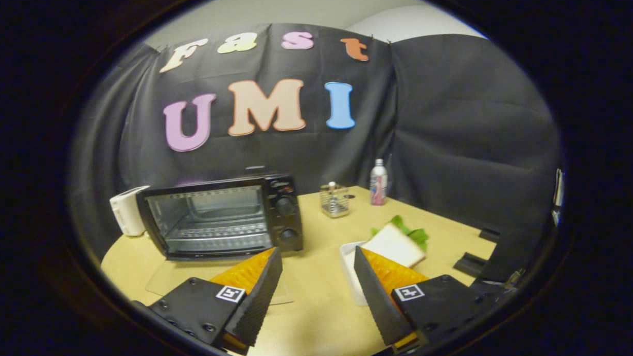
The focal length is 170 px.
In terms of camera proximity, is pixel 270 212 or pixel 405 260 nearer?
pixel 405 260

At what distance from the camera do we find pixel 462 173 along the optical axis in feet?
1.947

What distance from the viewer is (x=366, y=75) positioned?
842 millimetres

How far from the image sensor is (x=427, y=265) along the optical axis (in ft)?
0.775

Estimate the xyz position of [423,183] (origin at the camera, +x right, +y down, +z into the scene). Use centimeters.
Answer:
(61.2, 3.3, 82.6)

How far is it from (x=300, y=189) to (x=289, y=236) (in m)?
0.532

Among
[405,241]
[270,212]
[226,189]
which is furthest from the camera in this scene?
[270,212]

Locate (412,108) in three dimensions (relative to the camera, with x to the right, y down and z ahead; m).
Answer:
(0.580, -0.499, 0.830)

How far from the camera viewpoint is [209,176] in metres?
0.681

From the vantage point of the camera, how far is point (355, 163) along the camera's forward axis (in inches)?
35.43

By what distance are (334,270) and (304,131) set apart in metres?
0.698

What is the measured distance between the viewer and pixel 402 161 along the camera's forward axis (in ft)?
3.146

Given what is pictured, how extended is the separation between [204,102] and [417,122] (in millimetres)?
1151

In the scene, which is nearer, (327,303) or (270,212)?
(327,303)

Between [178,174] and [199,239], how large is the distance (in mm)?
549

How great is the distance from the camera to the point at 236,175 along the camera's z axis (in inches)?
28.51

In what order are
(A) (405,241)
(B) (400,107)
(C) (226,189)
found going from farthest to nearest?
(B) (400,107), (C) (226,189), (A) (405,241)

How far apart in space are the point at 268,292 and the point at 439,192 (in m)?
0.945

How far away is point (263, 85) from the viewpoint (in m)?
0.676

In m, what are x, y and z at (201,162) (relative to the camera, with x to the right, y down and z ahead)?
(-0.537, -0.087, 0.658)

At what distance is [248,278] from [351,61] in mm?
1192

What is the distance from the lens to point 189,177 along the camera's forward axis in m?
0.648
